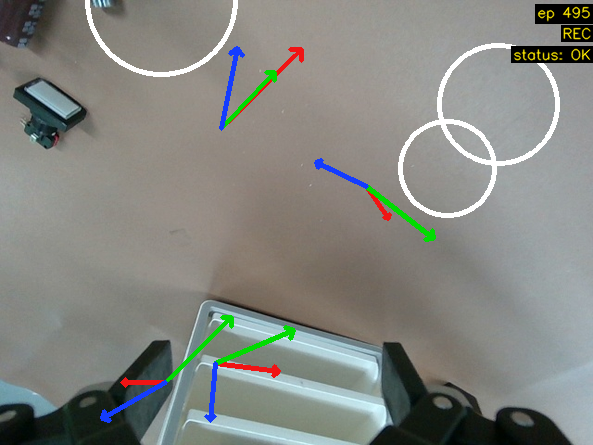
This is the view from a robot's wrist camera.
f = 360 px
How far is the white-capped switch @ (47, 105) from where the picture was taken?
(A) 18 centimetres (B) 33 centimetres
B
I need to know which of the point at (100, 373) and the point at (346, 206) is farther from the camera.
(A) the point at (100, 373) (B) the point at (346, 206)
A
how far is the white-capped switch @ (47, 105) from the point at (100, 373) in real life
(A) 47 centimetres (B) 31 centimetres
A
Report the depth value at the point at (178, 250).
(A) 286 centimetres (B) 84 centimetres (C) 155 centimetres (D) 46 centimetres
D
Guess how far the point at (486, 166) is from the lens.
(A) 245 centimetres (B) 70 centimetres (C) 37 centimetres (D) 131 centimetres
C
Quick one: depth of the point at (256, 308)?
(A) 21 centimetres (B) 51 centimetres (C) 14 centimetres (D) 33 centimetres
B
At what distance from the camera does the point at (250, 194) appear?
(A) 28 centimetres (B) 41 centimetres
B
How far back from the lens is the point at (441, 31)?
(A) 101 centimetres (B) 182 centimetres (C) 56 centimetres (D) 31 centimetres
D
